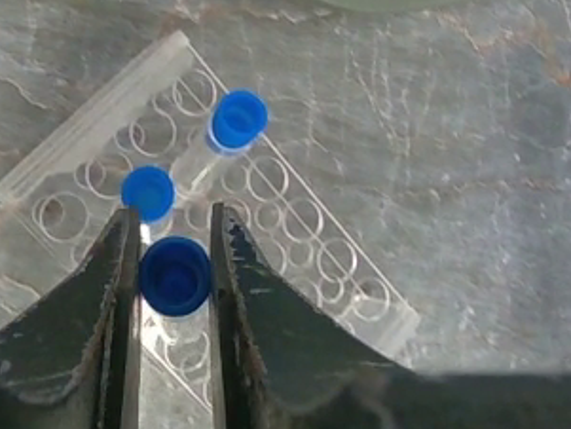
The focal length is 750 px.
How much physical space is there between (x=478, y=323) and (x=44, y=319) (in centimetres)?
26.8

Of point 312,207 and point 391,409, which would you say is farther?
point 312,207

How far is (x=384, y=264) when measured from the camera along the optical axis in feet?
1.015

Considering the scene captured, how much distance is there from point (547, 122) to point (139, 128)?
0.191m

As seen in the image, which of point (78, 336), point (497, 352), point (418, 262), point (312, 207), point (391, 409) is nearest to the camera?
point (391, 409)

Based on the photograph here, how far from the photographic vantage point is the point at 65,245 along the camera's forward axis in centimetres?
24.9

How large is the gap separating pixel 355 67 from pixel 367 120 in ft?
0.071

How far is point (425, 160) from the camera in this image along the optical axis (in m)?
0.317

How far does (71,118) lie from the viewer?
24.7 cm

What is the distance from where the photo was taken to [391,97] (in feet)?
1.012

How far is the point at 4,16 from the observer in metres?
0.236

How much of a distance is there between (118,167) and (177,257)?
0.427 ft

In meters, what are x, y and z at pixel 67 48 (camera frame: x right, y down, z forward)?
(-0.075, -0.057, 0.246)

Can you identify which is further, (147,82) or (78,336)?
(147,82)

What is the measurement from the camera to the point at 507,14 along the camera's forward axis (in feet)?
1.102

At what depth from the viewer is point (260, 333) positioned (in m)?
0.088

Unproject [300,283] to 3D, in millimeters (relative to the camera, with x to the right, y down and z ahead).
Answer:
(5, 26, 291)

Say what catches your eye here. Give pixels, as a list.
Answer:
- blue-capped clear tube (173, 276)
